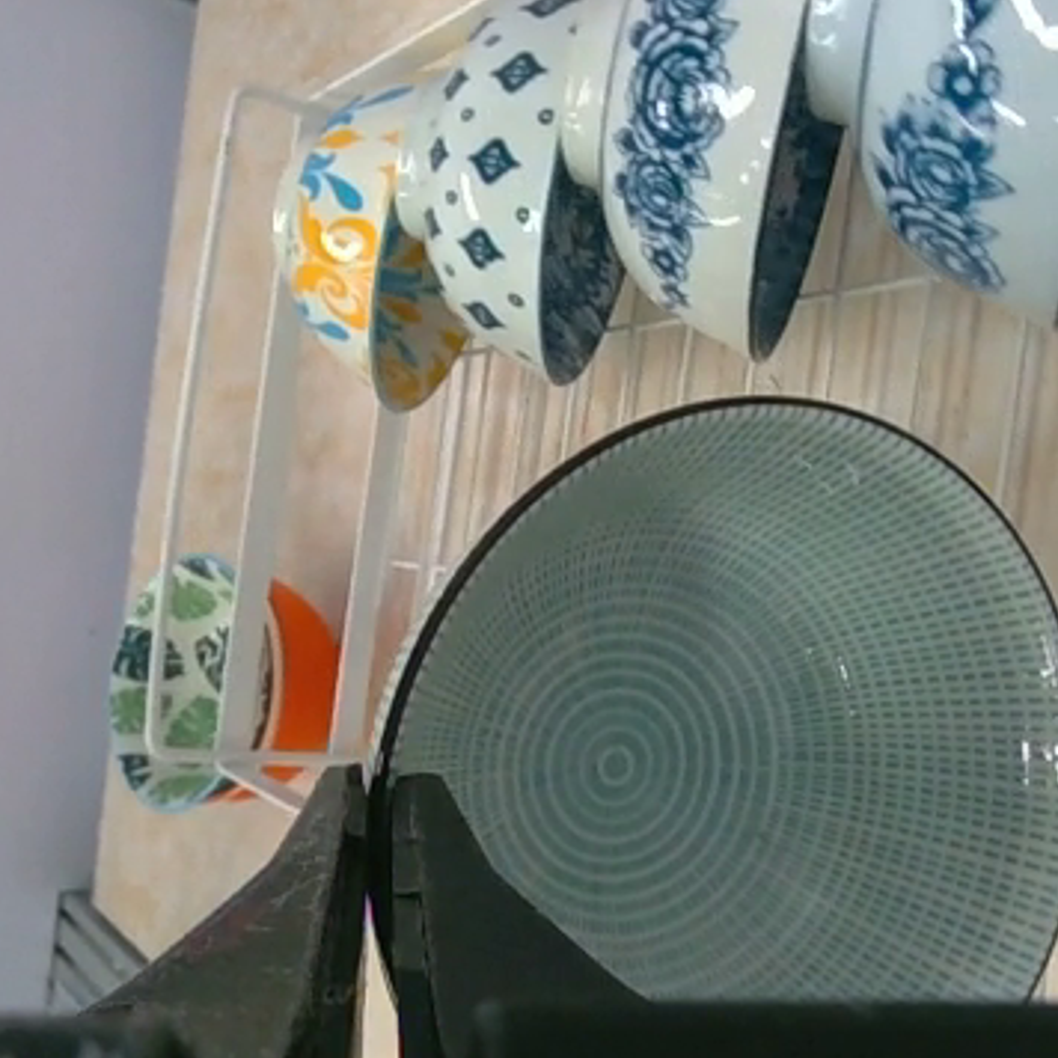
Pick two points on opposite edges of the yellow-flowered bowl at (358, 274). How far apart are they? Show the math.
Physical size: about 9.6 cm
Edge pixels: (334, 118), (397, 408)
Size in pixels = sqrt((397 - 334)^2 + (408 - 118)^2) = 297 px
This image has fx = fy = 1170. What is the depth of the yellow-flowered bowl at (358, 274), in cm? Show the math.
Distance from the camera = focal length * physical size / size in pixels = 1170 * 9.6 / 297 = 37.8 cm
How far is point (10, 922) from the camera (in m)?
0.912
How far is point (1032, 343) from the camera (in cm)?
31.1
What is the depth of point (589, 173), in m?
0.279
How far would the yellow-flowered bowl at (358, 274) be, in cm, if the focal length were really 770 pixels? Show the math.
Distance from the camera = focal length * physical size / size in pixels = 770 * 9.6 / 297 = 24.9 cm
